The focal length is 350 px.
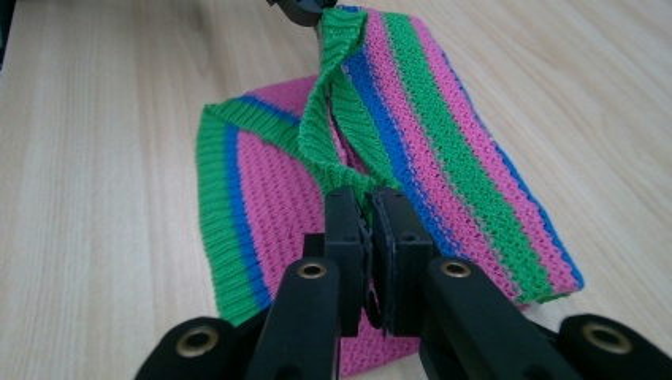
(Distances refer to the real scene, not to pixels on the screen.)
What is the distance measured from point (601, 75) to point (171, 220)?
0.285 meters

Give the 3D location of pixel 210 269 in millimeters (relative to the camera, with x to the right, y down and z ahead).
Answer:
(-58, 37, 160)

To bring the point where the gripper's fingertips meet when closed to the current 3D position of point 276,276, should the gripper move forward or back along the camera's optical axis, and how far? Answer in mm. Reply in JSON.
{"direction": "forward", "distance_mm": 43}

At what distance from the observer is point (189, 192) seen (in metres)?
0.180

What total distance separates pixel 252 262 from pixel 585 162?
19.1cm

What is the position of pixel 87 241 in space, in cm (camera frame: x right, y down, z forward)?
(-12.0, 2.5, 16.6)

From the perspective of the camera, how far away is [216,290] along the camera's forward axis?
0.503 feet

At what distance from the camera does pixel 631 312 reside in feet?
0.504

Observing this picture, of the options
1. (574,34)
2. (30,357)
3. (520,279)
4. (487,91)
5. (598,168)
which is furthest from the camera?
(574,34)

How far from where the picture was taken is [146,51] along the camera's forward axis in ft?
0.776

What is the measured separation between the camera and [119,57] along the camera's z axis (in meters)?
0.233

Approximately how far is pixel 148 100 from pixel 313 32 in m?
0.121

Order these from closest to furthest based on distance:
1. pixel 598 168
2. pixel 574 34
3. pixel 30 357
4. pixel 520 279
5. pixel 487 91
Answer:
pixel 520 279 < pixel 30 357 < pixel 598 168 < pixel 487 91 < pixel 574 34

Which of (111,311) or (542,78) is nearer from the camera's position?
(111,311)

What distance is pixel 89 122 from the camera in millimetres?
204

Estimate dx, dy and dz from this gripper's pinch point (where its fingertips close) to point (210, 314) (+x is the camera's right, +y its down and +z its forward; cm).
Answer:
(-6.3, 4.6, 3.7)

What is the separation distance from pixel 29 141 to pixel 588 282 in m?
0.306

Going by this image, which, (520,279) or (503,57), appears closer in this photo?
(520,279)

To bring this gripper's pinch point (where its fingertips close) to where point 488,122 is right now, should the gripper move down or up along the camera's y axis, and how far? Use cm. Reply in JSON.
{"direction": "up", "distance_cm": 5.0}

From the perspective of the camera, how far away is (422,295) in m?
0.075

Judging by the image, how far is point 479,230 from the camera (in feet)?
0.385

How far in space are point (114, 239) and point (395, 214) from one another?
0.148 meters

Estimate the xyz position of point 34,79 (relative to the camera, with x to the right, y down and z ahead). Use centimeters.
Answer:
(-19.5, -7.2, 22.2)

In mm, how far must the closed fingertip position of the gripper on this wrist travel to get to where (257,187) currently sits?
83

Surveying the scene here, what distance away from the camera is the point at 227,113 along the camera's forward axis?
203 millimetres

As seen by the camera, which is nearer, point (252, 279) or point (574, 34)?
point (252, 279)

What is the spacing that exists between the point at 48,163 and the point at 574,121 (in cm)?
30.8
